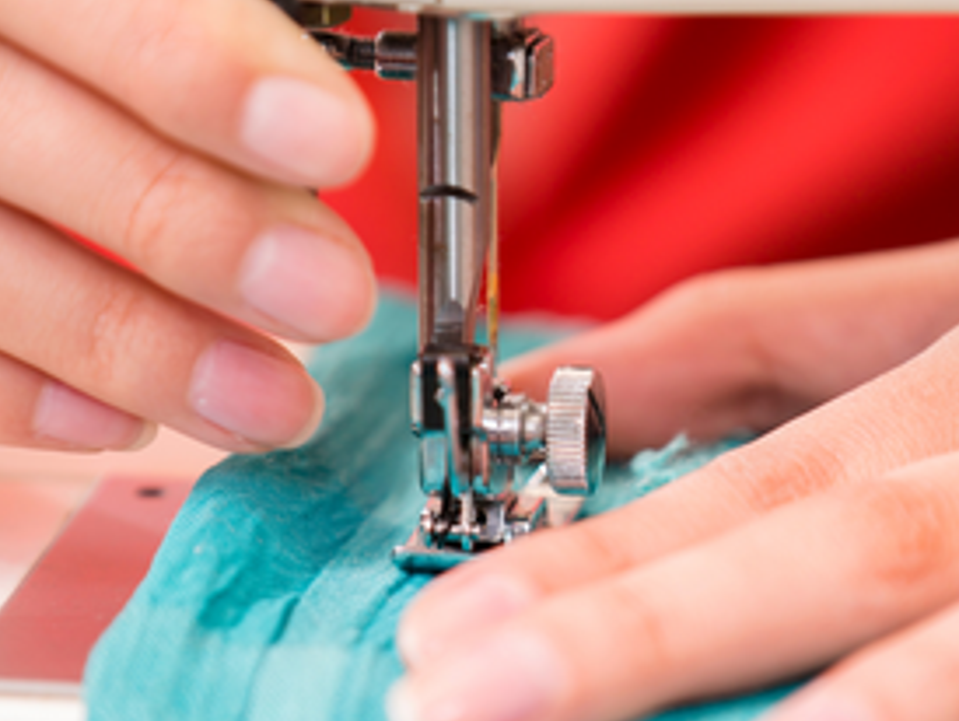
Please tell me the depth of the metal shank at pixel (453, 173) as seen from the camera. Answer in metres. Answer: 0.204
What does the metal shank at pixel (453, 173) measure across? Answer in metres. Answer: 0.006
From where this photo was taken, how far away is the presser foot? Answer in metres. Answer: 0.210
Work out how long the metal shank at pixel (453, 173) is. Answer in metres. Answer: 0.029
